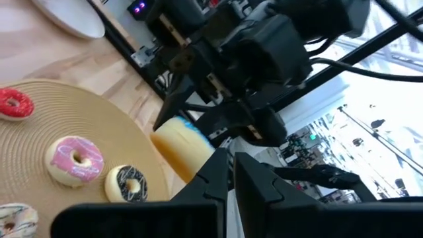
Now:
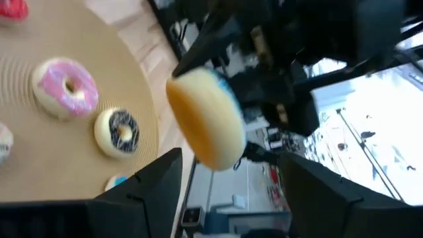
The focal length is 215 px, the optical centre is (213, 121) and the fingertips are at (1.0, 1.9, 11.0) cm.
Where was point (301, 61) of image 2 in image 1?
[254, 87]
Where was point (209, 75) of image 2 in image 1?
[176, 122]
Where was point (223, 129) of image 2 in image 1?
[196, 160]
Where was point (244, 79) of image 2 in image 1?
[210, 114]
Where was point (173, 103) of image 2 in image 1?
[159, 149]
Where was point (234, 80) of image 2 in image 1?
[201, 118]
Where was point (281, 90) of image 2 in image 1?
[241, 115]
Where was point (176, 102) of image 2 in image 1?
[161, 149]
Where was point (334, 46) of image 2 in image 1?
[267, 73]
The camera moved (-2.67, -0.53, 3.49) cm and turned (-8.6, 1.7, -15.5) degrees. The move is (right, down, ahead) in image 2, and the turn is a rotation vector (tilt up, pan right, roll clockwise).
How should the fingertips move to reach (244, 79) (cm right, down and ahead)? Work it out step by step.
In image 1: (210, 114)
Lens distortion: small
With the camera's turn undone = (210, 114) rotated by (8.6, -1.7, 15.5) degrees = (210, 80)
Parallax in x = 210 - 244 = -34 px
Pixels from centre = 210 - 213 = -3 px
Depth = (focal length * move right - pixels from centre * move ahead) / parallax = (215 * (-2.67) - (-3) * 3.49) / (-34) = (-574.05 - (-10.47)) / (-34) = -563.58 / (-34) = 16.6 cm
Right of the camera = (x - centre x) * depth / focal length = (244 - 213) * 16.6 / 215 = 2.4 cm
Down from the camera = (y - centre y) * depth / focal length = (79 - 121) * 16.6 / 215 = -3.2 cm
Offset = (right, down, depth) - fingertips = (2.4, -3.2, 16.6) - (1.0, 1.9, 11.0) = (1.4, -5.1, 5.6) cm
Would the fingertips close on that exact spot? no
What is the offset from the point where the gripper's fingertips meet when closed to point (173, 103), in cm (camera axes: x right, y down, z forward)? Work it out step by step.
In image 1: (159, 149)
Lens distortion: small
With the camera's turn undone = (159, 149) rotated by (8.6, -1.7, 15.5) degrees = (151, 101)
Parallax in x = 151 - 173 = -22 px
Pixels from centre = 151 - 213 = -62 px
Depth = (focal length * move right - pixels from centre * move ahead) / parallax = (215 * (-2.67) - (-62) * 3.49) / (-22) = (-574.05 - (-216.38)) / (-22) = -357.67 / (-22) = 16.3 cm
Right of the camera = (x - centre x) * depth / focal length = (173 - 213) * 16.3 / 215 = -3.0 cm
Down from the camera = (y - centre y) * depth / focal length = (103 - 121) * 16.3 / 215 = -1.4 cm
Offset = (right, down, depth) - fingertips = (-3.0, -1.4, 16.3) - (1.0, 1.9, 11.0) = (-4.0, -3.3, 5.3) cm
Would the fingertips close on that exact spot? no
